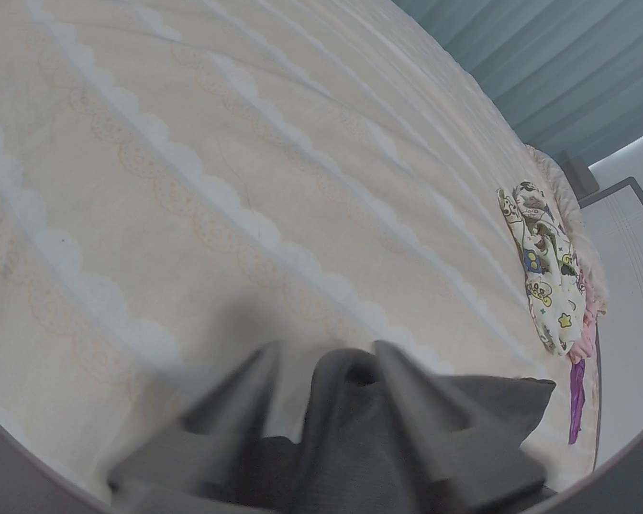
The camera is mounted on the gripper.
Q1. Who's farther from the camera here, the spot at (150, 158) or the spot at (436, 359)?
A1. the spot at (436, 359)

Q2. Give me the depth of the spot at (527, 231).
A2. 32.7 cm

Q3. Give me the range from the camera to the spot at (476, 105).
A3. 56.9 cm

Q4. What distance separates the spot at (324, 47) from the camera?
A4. 22.7 cm

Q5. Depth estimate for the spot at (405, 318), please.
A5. 16.7 cm

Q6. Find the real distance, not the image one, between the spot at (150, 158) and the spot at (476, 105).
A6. 81.7 cm

